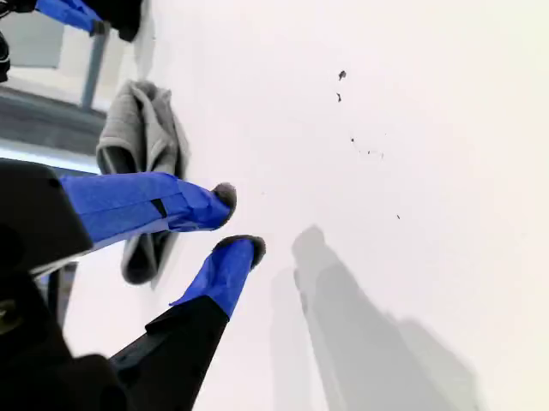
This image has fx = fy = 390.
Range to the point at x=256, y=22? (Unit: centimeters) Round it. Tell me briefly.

The point at x=256, y=22 has a depth from the camera of 22 cm.

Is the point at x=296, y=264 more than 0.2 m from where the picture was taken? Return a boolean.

false

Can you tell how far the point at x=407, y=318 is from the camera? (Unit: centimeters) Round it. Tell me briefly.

The camera is separated from the point at x=407, y=318 by 11 cm.

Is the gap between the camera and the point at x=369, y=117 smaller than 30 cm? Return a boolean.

true

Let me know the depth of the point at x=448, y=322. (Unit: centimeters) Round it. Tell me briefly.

The distance between the lens and the point at x=448, y=322 is 10 cm.

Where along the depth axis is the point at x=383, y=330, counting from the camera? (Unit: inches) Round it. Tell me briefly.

From the viewpoint of this photo, the point at x=383, y=330 is 4 in away.

